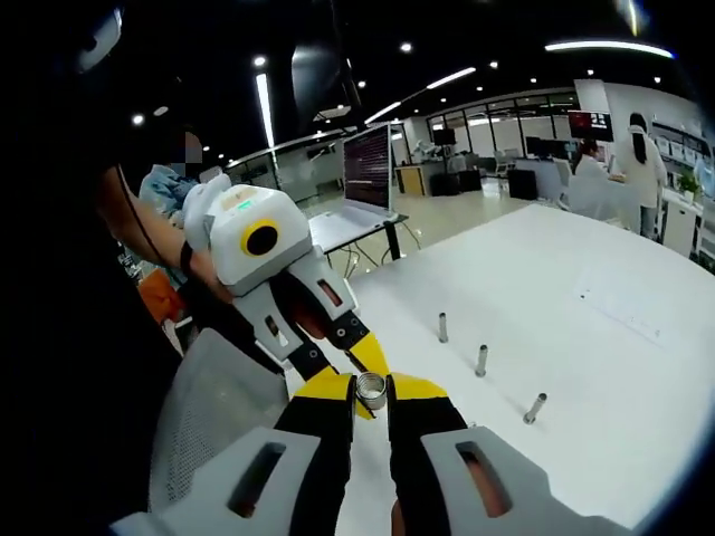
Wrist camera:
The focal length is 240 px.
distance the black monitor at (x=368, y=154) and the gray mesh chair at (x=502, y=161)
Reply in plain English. distance from the black monitor at (x=368, y=154) to the gray mesh chair at (x=502, y=161) is roughly 536.1 cm
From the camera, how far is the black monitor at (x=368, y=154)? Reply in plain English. The camera is separated from the black monitor at (x=368, y=154) by 61.1 cm.
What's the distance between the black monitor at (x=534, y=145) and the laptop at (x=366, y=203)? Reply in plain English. Straight-line distance, the black monitor at (x=534, y=145) to the laptop at (x=366, y=203): 527.4 cm.
